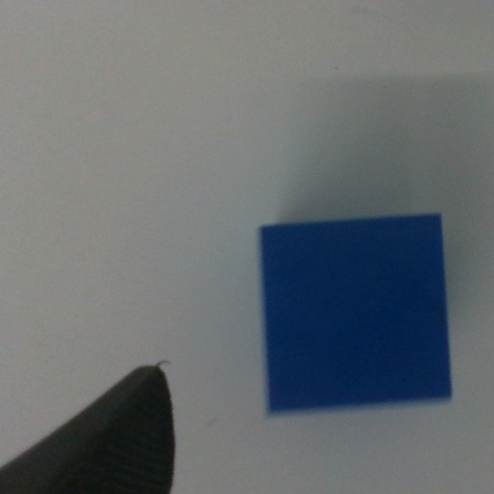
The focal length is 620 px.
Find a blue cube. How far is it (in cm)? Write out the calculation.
Pixel: (354, 314)
Edge pixels: (263, 318), (446, 308)
Size in the image = sqrt((446 - 263)**2 + (318 - 308)**2) = 183 px
True size ~ 5.0 cm
Distance from the camera = focal length * true size / size in the image = 620 * 5.0 / 183 = 16.9 cm
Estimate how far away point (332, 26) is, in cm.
21.9
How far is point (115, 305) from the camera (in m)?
0.215
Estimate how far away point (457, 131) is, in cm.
22.1
